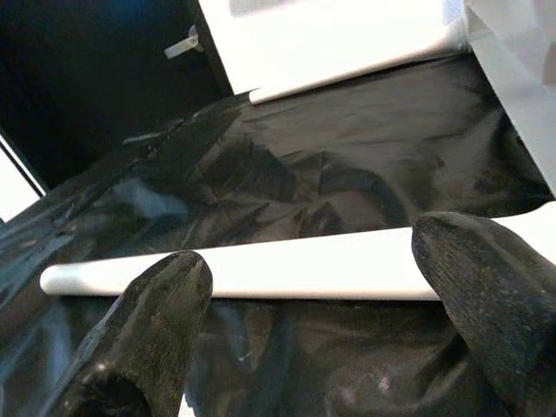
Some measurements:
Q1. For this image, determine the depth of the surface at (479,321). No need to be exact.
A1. Depth: 3 inches.

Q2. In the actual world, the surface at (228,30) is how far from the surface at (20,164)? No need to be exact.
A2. Looks like 29 inches.

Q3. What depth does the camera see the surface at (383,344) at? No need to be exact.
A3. About 6 inches from the camera.

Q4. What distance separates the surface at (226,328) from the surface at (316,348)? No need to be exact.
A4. Around 2 inches.

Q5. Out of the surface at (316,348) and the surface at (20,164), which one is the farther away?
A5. The surface at (20,164) is further away.

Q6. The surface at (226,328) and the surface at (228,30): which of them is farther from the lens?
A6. My answer is the surface at (228,30).

